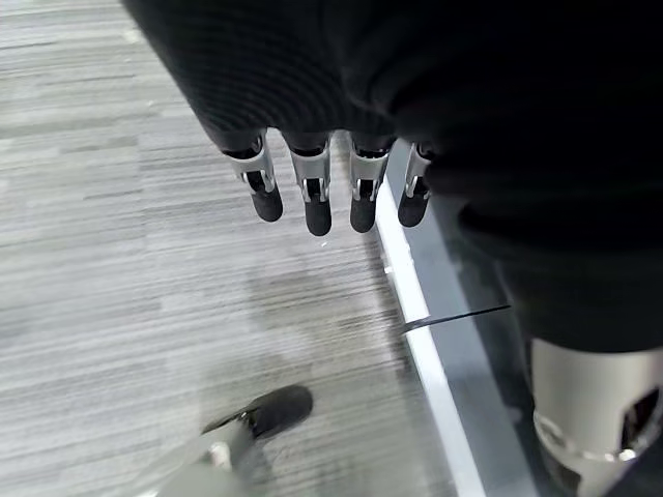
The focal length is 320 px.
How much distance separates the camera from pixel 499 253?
2.64 inches

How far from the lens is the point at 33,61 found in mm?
611

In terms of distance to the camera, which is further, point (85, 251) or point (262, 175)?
point (85, 251)

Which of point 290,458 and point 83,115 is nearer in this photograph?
point 290,458

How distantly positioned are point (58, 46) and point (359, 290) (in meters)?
0.76

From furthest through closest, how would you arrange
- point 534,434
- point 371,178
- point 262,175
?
point 534,434 > point 371,178 > point 262,175

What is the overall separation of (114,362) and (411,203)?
52.2 cm

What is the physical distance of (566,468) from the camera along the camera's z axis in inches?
2.86

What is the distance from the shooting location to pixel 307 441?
1.609 feet

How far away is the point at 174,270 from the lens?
532 mm

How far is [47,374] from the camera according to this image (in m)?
0.47

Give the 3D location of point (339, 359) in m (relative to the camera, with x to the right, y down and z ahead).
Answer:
(0.001, 0.151, 0.527)

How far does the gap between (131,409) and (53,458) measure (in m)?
0.12

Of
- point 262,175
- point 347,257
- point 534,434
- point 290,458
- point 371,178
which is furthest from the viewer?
point 347,257

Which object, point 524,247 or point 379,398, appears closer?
point 524,247

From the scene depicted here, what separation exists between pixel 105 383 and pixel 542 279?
59.1 centimetres

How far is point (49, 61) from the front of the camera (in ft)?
2.02

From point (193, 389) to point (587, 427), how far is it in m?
0.52

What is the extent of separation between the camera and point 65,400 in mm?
469

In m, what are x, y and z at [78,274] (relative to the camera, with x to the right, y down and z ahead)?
(-0.411, 0.012, 0.514)

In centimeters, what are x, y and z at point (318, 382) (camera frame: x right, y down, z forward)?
(-3.2, 18.3, 51.4)

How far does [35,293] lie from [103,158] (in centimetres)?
24.7

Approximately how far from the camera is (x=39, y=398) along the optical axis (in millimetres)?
466
